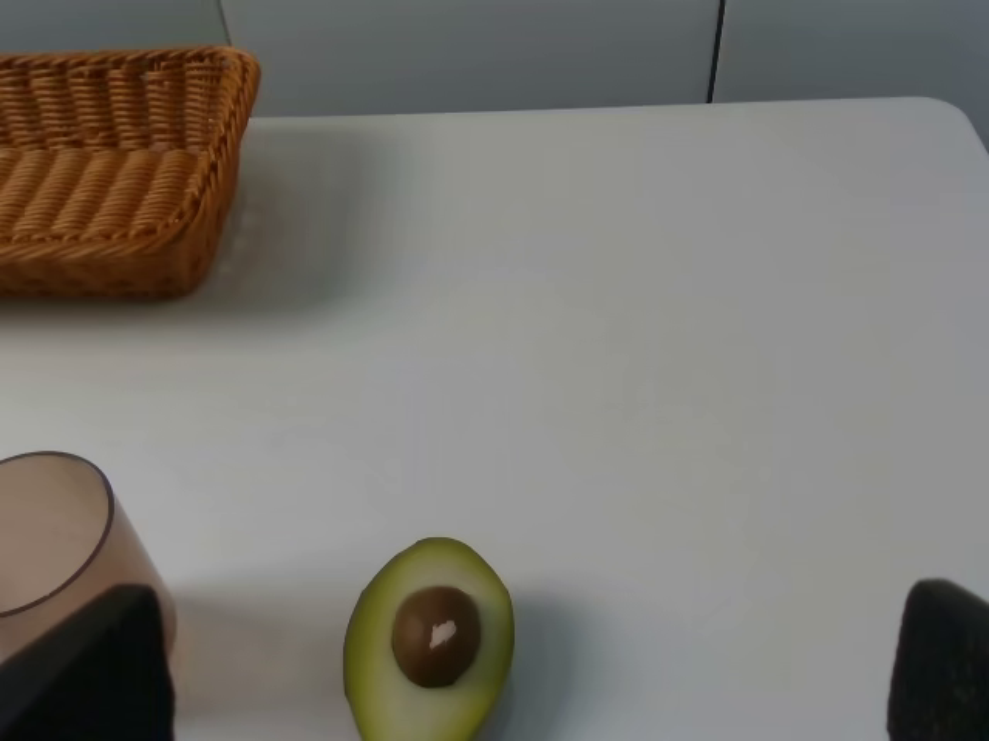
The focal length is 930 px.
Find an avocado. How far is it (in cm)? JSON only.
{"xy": [430, 632], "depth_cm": 34.7}
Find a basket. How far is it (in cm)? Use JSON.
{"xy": [121, 139], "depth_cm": 61.9}
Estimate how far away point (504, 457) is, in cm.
45.7
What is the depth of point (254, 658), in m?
0.40
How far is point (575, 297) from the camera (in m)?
0.53
